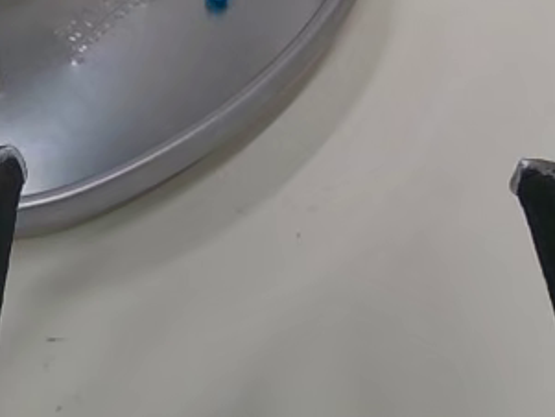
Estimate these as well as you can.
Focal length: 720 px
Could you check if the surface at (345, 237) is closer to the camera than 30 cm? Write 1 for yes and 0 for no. 1
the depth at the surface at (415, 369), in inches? About 6.3 in
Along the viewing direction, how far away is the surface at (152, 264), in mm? About 166 mm
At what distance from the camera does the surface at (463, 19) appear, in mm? About 213 mm
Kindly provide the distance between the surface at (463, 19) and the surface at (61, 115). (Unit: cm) About 12.0 cm
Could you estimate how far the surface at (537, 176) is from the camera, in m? About 0.100 m
